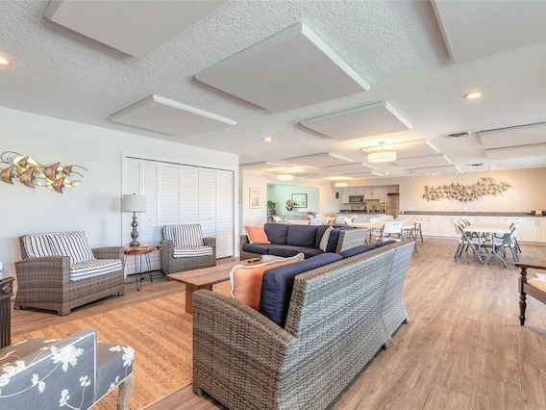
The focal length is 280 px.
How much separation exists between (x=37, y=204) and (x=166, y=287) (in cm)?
201

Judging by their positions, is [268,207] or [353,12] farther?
[268,207]

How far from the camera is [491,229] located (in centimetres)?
549

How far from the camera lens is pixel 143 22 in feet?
5.68

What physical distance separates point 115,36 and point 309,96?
163 centimetres

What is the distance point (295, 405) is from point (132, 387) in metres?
0.88

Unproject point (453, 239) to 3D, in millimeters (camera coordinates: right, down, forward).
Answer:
(6119, 1156, 9243)

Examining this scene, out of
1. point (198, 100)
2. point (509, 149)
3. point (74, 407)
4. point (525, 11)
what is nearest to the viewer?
point (74, 407)

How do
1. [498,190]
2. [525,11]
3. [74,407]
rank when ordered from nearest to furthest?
[74,407], [525,11], [498,190]

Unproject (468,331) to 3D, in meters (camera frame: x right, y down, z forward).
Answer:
(1.87, 1.21, 2.60)

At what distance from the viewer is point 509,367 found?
202cm

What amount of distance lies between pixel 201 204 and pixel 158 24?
429 centimetres

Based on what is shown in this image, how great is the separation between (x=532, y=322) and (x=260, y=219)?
294 inches

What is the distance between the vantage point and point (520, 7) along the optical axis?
1.47 meters

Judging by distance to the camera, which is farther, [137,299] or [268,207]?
[268,207]

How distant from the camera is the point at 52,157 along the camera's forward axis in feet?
13.0

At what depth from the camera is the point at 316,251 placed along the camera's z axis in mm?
4768

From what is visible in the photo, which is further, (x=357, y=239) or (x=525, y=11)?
(x=357, y=239)

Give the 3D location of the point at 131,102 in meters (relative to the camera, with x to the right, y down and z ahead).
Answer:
(-1.61, -1.17, 3.27)

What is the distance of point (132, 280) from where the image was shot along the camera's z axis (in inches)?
181

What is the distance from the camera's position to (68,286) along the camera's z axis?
3.19 m

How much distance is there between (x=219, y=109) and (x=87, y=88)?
131 cm

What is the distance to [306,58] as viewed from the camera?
2.06 m
